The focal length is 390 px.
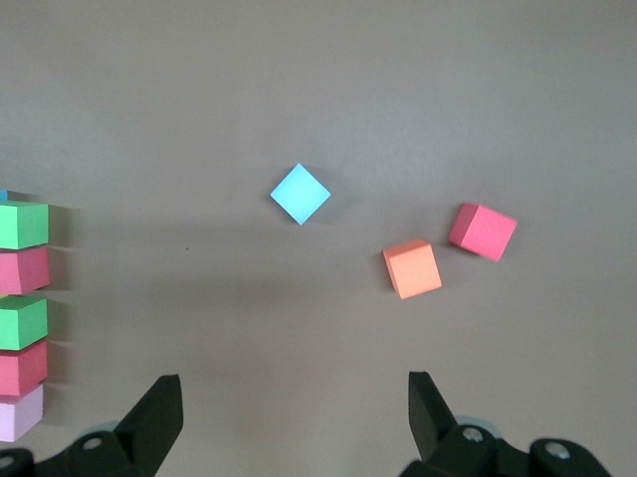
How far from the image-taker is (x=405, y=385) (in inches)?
24.69

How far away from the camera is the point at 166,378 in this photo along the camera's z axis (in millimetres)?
165

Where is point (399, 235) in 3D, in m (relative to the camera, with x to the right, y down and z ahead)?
(0.120, -0.008, 0.590)

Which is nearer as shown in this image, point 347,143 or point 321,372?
point 347,143

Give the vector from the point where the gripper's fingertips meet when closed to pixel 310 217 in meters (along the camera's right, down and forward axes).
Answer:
(-0.006, -0.095, 0.421)

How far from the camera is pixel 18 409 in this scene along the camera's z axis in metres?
0.57

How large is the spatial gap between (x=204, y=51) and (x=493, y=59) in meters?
0.42

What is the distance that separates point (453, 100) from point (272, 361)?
1.598 ft

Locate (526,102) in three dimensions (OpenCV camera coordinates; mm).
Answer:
(302, -203, 563)

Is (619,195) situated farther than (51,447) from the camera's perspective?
No

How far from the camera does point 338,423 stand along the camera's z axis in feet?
2.09

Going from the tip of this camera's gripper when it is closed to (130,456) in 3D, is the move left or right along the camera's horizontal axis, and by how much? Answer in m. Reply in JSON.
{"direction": "left", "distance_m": 0.045}

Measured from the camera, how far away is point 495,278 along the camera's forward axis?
1.974 feet

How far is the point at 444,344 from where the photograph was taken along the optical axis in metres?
0.62

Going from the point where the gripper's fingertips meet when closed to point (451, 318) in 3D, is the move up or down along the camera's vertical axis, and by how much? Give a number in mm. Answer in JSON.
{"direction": "down", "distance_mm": 65}

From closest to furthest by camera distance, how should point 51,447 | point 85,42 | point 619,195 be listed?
point 85,42, point 619,195, point 51,447

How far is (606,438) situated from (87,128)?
3.179 ft

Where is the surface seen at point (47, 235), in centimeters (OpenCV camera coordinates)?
(-42.0, -0.8, 58.6)

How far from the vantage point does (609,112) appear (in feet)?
1.85

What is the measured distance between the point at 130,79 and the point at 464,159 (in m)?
0.50

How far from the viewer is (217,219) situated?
0.58 meters

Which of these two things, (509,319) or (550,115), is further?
(509,319)

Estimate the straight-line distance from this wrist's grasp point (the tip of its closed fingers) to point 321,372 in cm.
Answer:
48.4

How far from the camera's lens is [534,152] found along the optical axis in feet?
1.88

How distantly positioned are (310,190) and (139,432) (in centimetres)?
42.9

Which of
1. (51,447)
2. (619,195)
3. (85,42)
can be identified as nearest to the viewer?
(85,42)

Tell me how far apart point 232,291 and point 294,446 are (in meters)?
0.28
